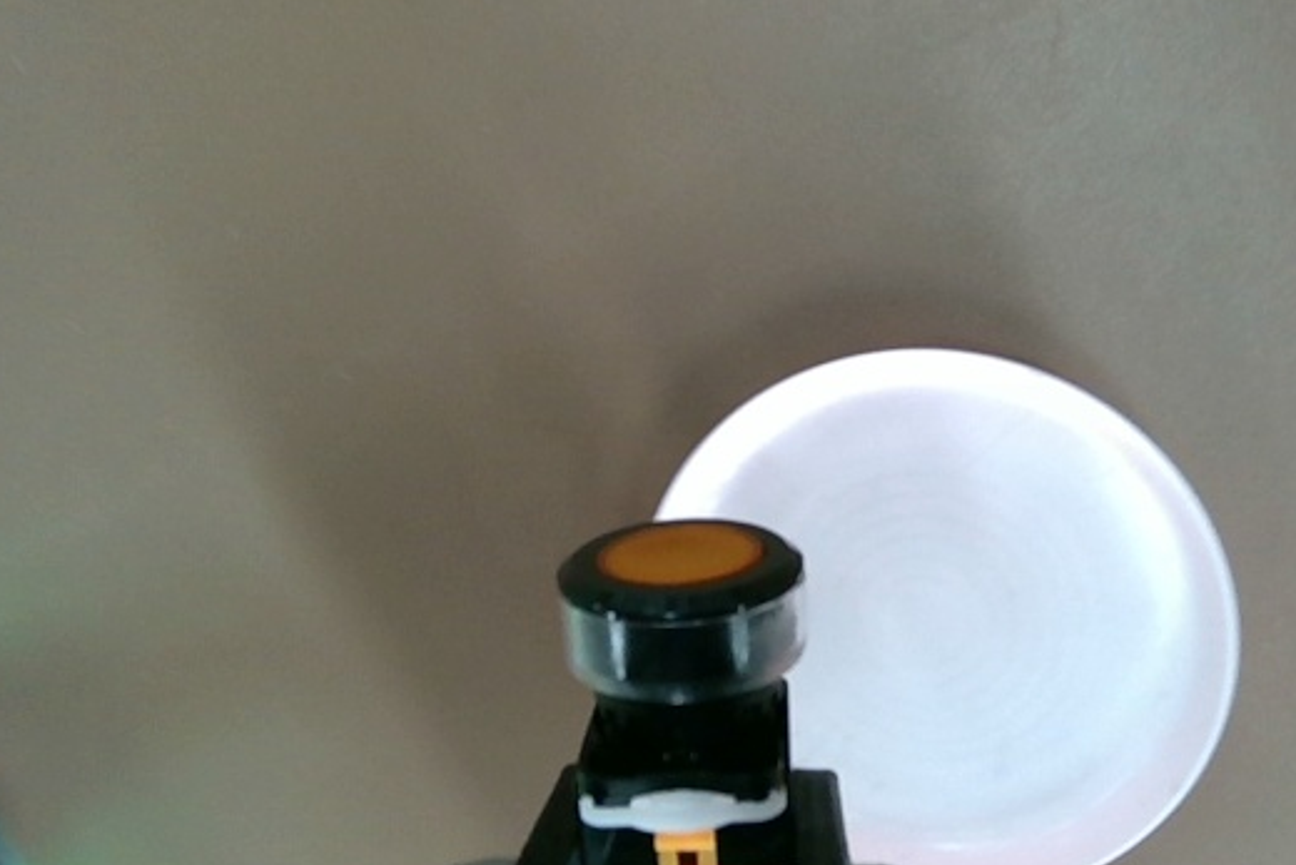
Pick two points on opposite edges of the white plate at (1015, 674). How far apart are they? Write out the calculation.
Physical size: about 17.8 cm
Edges: (848, 360), (1118, 855)
Size in pixels = sqrt((1118 - 848)^2 + (855 - 360)^2) = 564 px
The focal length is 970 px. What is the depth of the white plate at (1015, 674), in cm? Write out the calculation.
Distance from the camera = focal length * physical size / size in pixels = 970 * 17.8 / 564 = 30.6 cm
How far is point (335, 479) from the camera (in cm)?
36.0
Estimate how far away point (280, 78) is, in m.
0.327
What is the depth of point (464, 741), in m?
0.375
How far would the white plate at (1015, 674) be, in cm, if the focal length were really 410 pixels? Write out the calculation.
Distance from the camera = focal length * physical size / size in pixels = 410 * 17.8 / 564 = 12.9 cm
